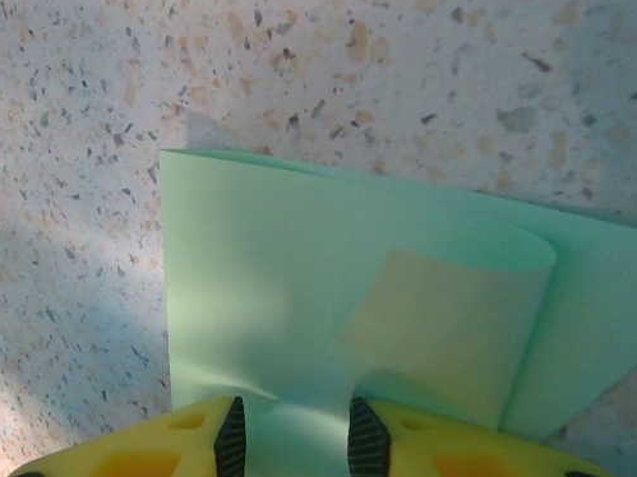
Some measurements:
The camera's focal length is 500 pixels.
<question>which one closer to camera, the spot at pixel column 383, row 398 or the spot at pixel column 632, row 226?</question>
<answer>spot at pixel column 632, row 226</answer>
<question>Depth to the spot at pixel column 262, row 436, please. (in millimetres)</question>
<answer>107</answer>
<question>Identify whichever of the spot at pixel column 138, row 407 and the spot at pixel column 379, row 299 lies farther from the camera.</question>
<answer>spot at pixel column 138, row 407</answer>
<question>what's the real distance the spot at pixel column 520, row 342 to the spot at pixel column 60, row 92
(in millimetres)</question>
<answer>113</answer>
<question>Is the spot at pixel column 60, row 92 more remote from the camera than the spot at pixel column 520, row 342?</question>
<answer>yes</answer>
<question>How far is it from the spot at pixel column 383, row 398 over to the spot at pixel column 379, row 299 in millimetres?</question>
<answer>19</answer>
